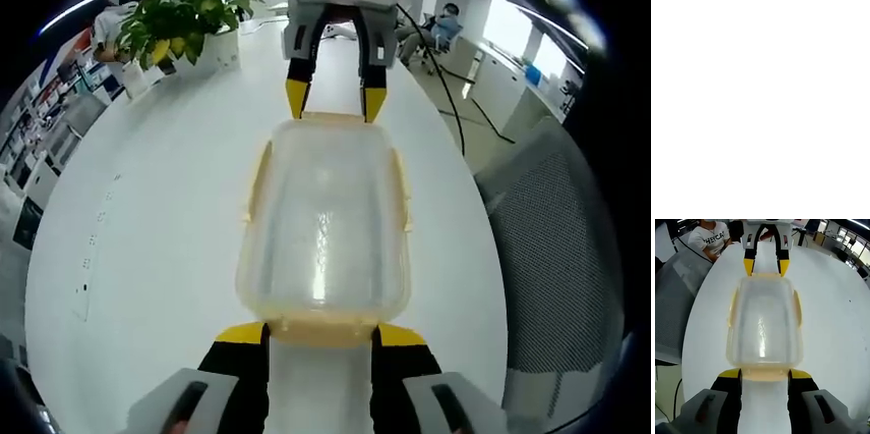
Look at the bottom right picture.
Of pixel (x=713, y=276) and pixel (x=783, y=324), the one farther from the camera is pixel (x=713, y=276).
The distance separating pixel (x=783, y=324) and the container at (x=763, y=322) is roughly 3.9 cm.
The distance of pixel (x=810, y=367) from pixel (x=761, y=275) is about 23.1 cm.
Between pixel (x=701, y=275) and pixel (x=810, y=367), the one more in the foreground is pixel (x=810, y=367).
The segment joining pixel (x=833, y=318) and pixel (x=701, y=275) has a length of 50.8 cm.
